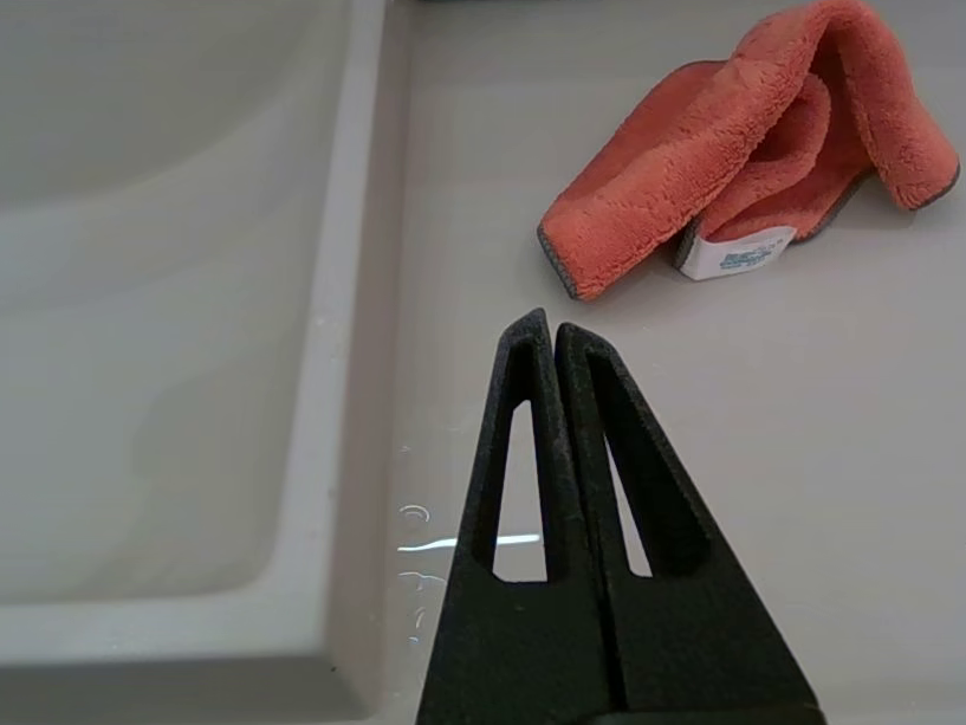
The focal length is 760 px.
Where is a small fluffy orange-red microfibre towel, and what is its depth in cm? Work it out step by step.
Position in the image: (740, 153)
Edge pixels: (550, 207), (913, 89)
Apparent size = sqrt((913 - 550)^2 + (207 - 89)^2) = 382 px
Physical size ≈ 15.1 cm
Distance from the camera = focal length * physical size / apparent size = 760 * 15.1 / 382 = 30.0 cm
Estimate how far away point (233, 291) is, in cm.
36.8
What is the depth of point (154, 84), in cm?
41.9
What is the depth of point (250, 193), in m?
0.400
